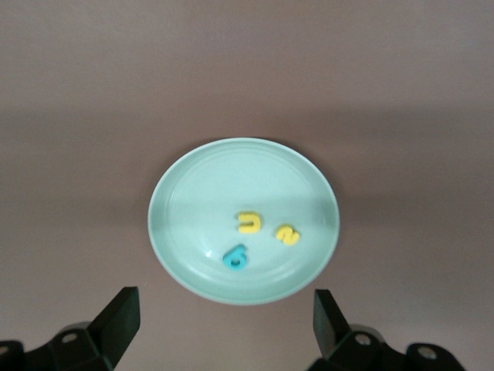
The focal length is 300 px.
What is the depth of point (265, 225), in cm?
33.5
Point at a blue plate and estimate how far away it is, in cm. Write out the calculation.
Location: (244, 216)
Edge pixels: (148, 221), (339, 221)
Size in pixels = 339 - 148 = 191 px
Physical size: about 19.8 cm
Depth = focal length * physical size / size in pixels = 300 * 19.8 / 191 = 31.1 cm
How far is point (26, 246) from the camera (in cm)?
35.4
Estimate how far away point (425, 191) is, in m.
0.320
